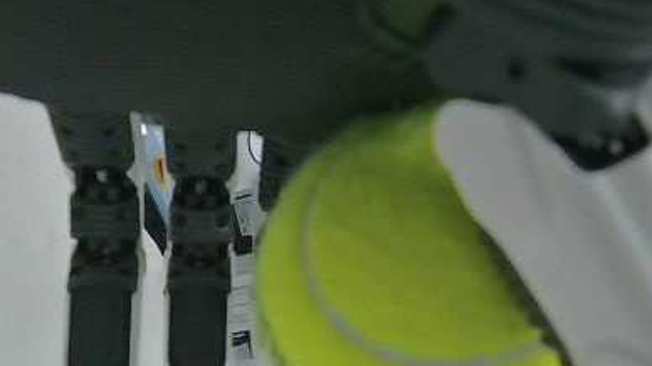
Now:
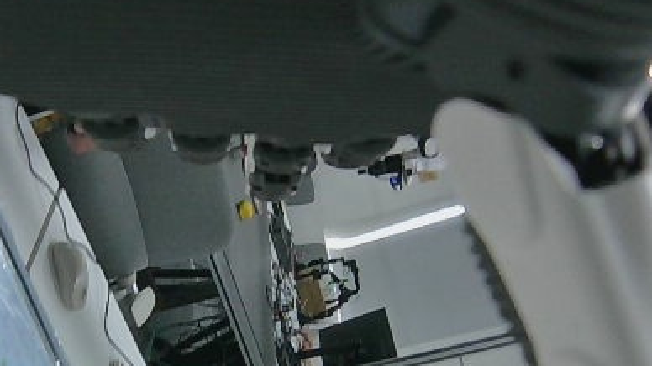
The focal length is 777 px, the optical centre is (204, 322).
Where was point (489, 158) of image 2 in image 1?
moved
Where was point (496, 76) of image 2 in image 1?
on the gripper
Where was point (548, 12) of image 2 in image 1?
on the gripper
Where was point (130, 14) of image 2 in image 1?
on the gripper
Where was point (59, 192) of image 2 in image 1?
out of view
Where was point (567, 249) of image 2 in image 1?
moved
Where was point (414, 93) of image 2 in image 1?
on the gripper
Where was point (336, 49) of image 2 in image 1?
on the gripper
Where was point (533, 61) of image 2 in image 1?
on the gripper
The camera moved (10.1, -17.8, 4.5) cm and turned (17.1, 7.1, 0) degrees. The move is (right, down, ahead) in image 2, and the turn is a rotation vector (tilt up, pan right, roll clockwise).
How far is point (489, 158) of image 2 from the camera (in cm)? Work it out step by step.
In image 1: it moved, so can't triangulate
Depth by eye ≈ 13.8 cm
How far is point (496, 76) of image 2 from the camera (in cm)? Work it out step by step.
In image 1: it moves with the camera, so can't triangulate
Depth by eye ≈ 8.8 cm
